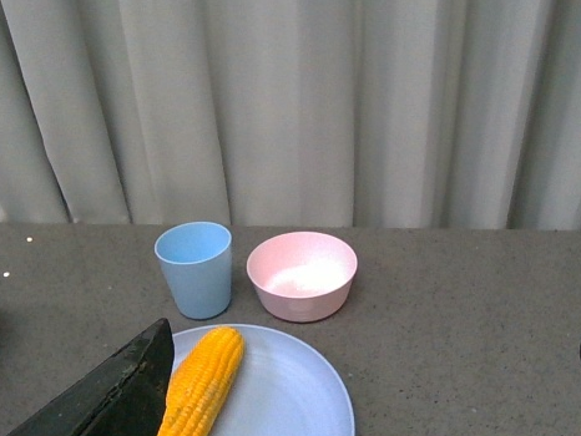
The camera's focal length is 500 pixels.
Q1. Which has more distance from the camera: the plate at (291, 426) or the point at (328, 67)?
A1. The point at (328, 67).

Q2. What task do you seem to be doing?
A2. Placing or picking up corn on a plate

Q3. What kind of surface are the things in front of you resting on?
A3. A dark, speckled grey-brown tabletop

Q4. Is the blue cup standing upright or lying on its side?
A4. The blue cup is standing upright.

